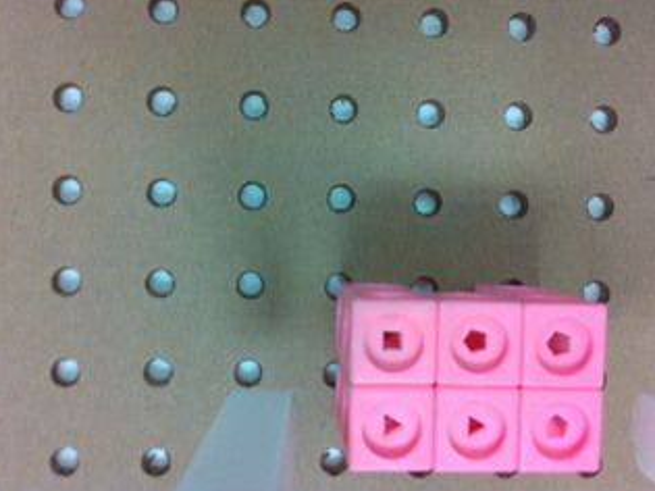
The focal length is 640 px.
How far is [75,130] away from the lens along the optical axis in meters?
0.177

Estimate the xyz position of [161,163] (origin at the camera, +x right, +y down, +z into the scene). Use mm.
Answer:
(-46, -23, 179)

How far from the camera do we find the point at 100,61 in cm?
17.7

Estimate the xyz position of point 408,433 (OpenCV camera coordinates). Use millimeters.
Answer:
(18, 42, 143)

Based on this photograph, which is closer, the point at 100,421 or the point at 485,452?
the point at 485,452

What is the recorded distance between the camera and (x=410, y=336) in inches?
5.74

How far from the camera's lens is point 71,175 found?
177mm

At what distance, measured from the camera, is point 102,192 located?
0.178 metres

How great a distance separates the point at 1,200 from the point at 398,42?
0.389ft

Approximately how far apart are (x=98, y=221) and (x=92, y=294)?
2.0 cm

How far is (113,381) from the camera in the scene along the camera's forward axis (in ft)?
0.592

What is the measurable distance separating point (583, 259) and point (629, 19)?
7.1cm

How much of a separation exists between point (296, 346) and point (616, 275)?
0.316ft

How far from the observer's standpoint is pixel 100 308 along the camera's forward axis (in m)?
0.179

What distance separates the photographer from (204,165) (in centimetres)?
17.9

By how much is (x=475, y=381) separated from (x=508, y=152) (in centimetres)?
7.3

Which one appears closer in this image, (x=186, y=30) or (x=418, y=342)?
(x=418, y=342)

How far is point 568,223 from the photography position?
187 millimetres

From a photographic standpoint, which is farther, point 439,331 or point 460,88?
point 460,88

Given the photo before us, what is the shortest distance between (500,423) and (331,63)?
0.105 m

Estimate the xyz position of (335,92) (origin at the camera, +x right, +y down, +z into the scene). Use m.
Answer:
(0.002, -0.043, 0.181)
